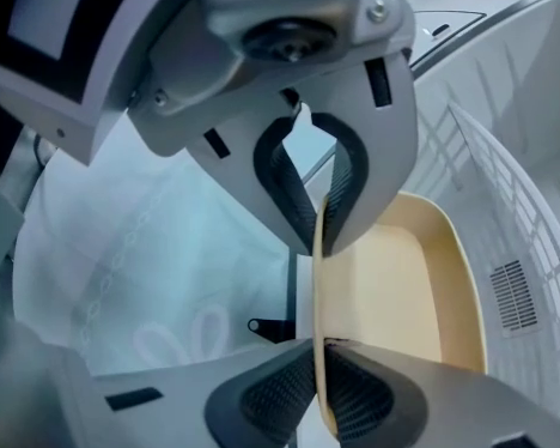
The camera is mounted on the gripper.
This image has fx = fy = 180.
Q: Which one's further back, the spot at x=390, y=333 or the spot at x=275, y=310?
a. the spot at x=275, y=310
b. the spot at x=390, y=333
A: a. the spot at x=275, y=310
Q: Is the spot at x=430, y=129 nearer to the camera than the spot at x=445, y=327, or the other way round?
a. the spot at x=445, y=327
b. the spot at x=430, y=129
A: a. the spot at x=445, y=327
Q: For this image, determine the depth of the spot at x=458, y=104.
a. 11 cm
b. 3 cm
c. 5 cm
d. 8 cm
A: a. 11 cm
Q: What distance separates the spot at x=350, y=103 from the camera?
a. 12 cm
b. 7 cm
A: b. 7 cm
Q: What distance separates the spot at x=275, y=320 from the camera?
a. 117 cm
b. 35 cm
c. 64 cm
d. 19 cm
A: d. 19 cm
Q: Could you work out the distance between the spot at x=390, y=333 and the spot at x=275, y=310?
a. 60 cm
b. 14 cm
c. 6 cm
d. 29 cm
A: b. 14 cm
